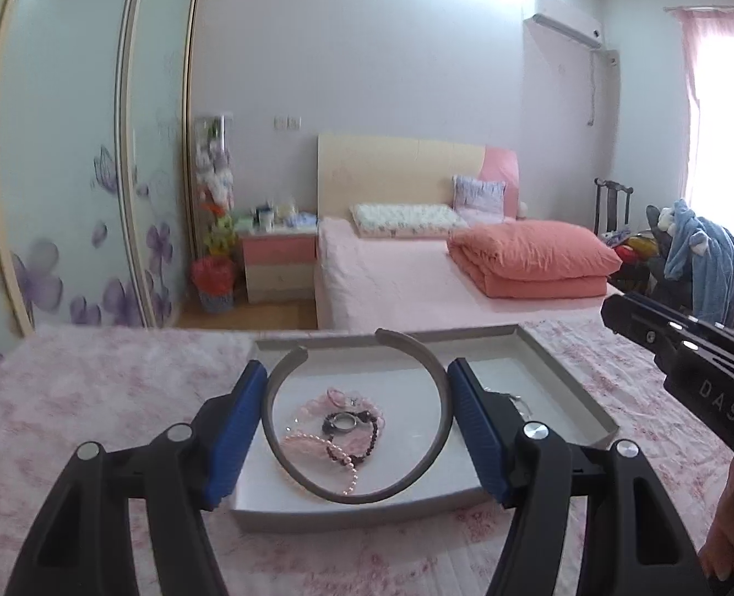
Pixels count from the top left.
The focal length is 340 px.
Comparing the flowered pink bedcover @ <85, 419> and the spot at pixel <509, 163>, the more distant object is the spot at pixel <509, 163>.
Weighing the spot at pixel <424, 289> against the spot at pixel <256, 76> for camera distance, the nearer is the spot at pixel <424, 289>.
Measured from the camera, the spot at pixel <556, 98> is two hundred fourteen centimetres away.
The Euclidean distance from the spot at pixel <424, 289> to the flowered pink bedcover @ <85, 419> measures one hundred twenty centimetres.
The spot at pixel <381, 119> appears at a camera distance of two hundred five centimetres.
